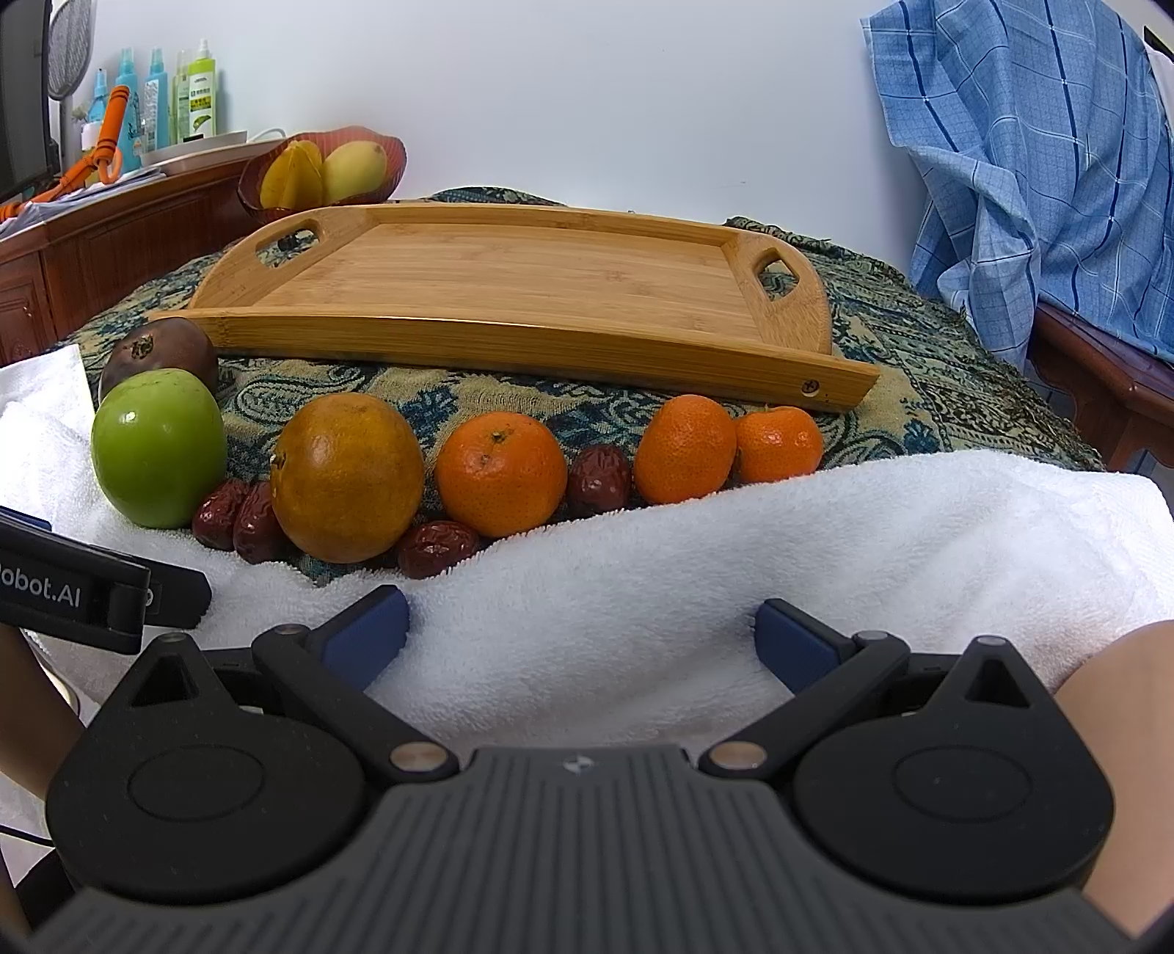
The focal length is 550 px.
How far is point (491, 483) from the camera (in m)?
0.159
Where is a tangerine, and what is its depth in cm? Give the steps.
Pixel: (503, 465)
Endpoints: (438, 489), (563, 457)
Size in the image = sqrt((563 - 438)^2 + (489 - 457)^2) = 129 px
Actual size ≈ 4.0 cm
Distance = focal length * actual size / size in the image = 550 * 4.0 / 129 = 17.1 cm
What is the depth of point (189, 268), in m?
0.440
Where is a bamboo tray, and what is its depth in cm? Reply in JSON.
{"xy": [629, 299], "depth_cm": 30.1}
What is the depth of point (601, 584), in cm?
14.2
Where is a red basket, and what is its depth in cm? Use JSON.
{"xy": [254, 173], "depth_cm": 53.5}
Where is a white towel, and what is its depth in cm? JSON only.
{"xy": [601, 630], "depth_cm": 13.5}
